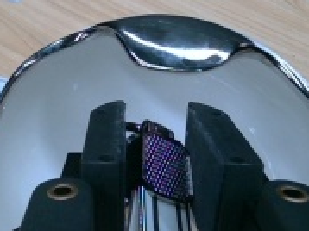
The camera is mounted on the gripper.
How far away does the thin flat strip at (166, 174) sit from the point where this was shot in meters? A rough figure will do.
0.10
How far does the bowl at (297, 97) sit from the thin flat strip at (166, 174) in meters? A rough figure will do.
0.06
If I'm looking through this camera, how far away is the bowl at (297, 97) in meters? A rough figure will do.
0.14
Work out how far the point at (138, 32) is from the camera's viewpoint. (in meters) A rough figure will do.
0.13
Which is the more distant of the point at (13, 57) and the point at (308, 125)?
point at (13, 57)
